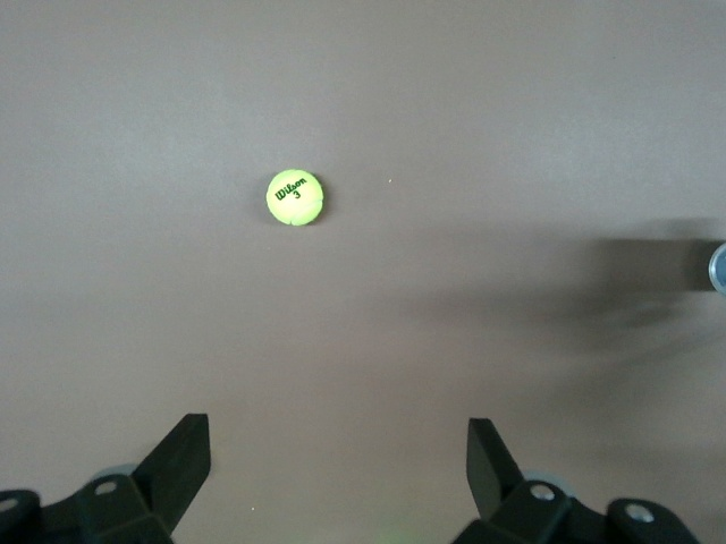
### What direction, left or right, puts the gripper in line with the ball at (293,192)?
left

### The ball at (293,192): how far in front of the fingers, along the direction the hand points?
14.4 inches

